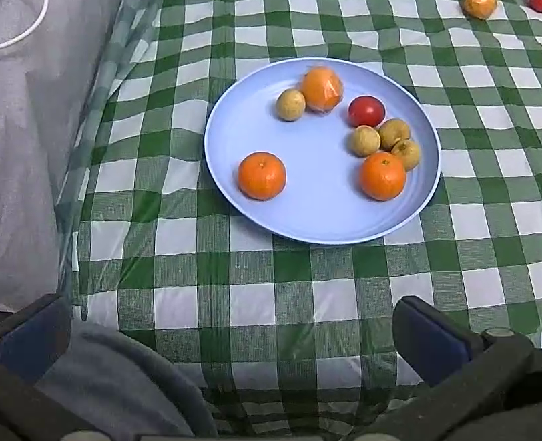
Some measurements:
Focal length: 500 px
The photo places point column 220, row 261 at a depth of 0.369 metres.
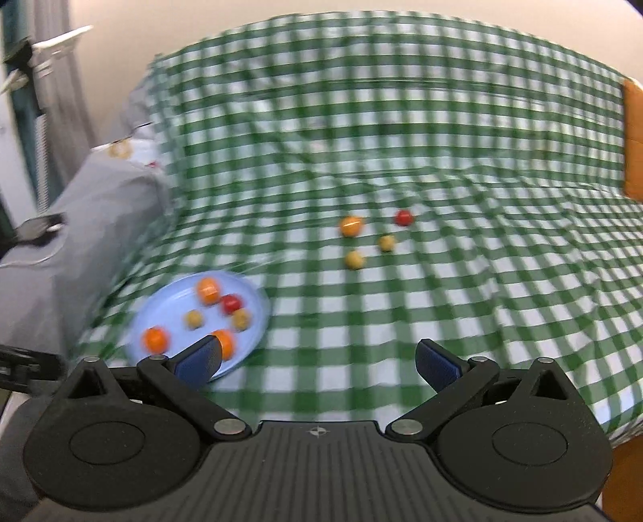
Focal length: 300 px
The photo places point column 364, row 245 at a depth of 0.496 metres.
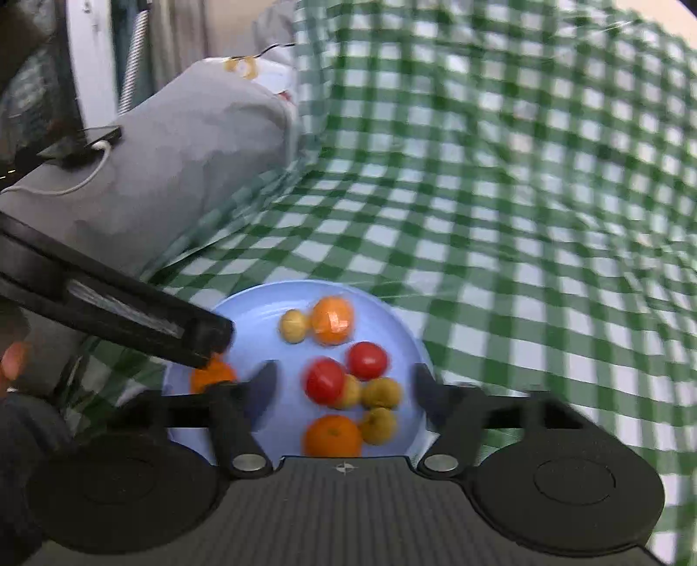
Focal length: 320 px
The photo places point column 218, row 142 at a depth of 0.351 metres.
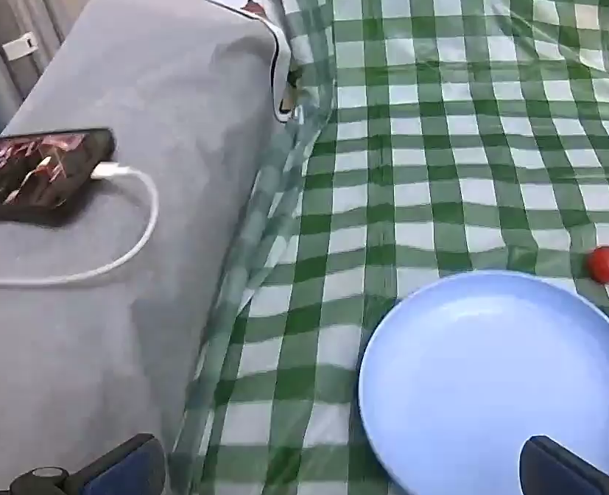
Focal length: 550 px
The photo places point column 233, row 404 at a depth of 0.355 metres.
